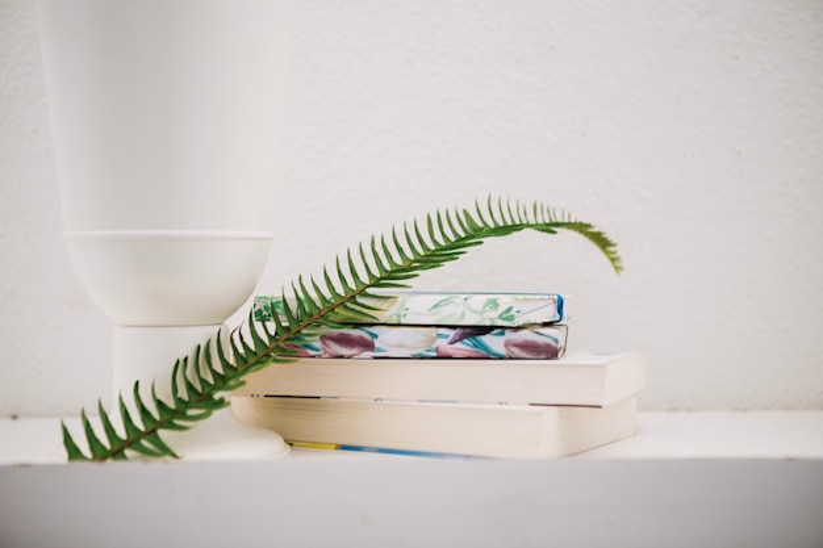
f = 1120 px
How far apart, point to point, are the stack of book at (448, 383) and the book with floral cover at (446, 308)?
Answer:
Around 1.6 inches
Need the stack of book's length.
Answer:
Around 9.0 inches
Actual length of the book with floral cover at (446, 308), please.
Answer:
Around 6.9 inches
